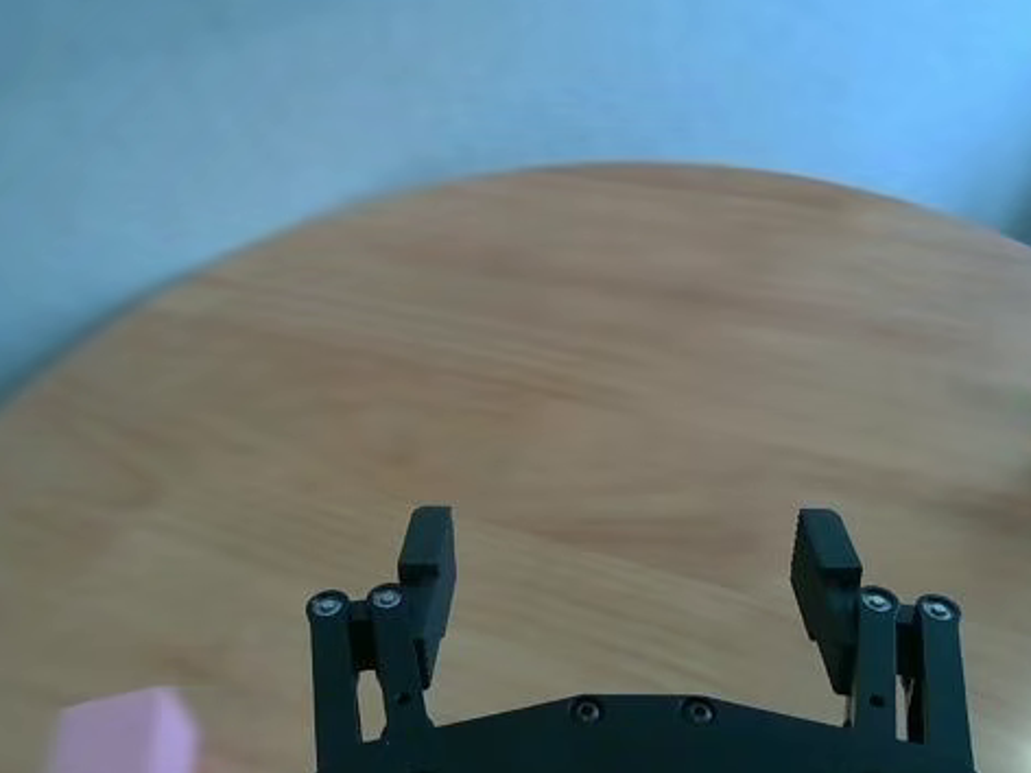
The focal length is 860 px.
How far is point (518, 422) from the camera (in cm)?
38.1
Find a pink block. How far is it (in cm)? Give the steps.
Pixel: (123, 760)
Endpoints: (49, 759), (195, 759)
Size in the image = 195 - 49 = 146 px
Physical size ≈ 4.1 cm
Depth = focal length * physical size / size in the image = 860 * 4.1 / 146 = 24.2 cm
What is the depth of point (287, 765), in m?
0.27
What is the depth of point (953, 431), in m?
0.36
